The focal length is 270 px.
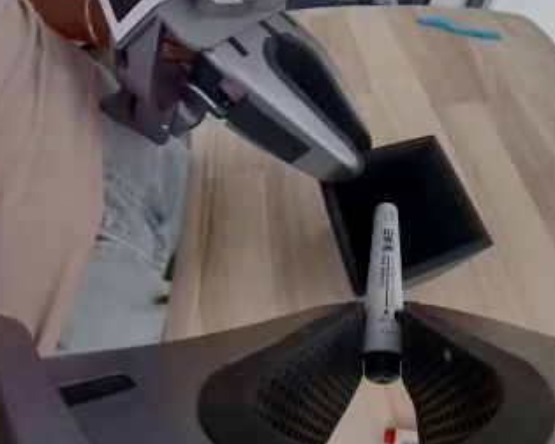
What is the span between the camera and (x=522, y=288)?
0.193 m

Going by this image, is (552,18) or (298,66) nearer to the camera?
(298,66)

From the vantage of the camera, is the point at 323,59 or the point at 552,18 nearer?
the point at 323,59

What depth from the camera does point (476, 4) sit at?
711mm

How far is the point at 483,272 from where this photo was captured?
8.35 inches

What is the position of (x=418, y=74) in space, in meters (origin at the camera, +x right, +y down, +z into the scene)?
(0.200, -0.224, 0.321)

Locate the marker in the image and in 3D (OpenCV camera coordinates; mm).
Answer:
(381, 281), at (46, 29, 117)

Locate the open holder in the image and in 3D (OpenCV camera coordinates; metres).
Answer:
[406, 198], at (0.101, -0.017, 0.195)

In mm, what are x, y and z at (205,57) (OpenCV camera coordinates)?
(-37, -71, 111)

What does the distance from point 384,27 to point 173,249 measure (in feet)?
1.602

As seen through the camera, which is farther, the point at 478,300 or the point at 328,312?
the point at 478,300

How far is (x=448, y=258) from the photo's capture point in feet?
0.415

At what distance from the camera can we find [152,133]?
0.562ft

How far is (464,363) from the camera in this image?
0.198ft

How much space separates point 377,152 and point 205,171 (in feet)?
0.753

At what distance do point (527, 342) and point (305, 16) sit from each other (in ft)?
1.910

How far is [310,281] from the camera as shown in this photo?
0.259 m

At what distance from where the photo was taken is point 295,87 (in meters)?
0.132

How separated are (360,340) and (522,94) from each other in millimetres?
450
